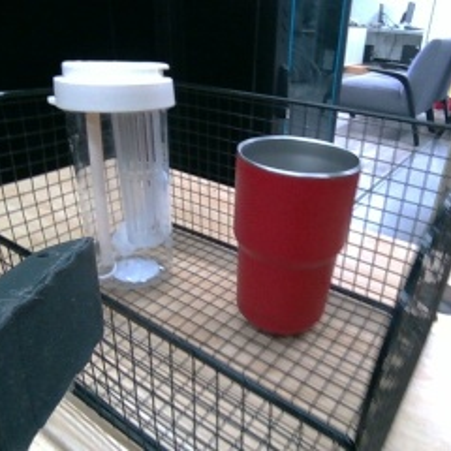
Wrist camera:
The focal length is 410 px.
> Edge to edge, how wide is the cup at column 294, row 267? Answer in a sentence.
The cup at column 294, row 267 has a width of 7.4 centimeters.
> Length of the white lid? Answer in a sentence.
The maximum extent of the white lid is roughly 7.8 centimeters.
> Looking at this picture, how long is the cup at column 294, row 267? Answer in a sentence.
The actual length of the cup at column 294, row 267 is close to 15.0 centimeters.
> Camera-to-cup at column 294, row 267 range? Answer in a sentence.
The photo places the cup at column 294, row 267 at a depth of 27.2 centimeters.
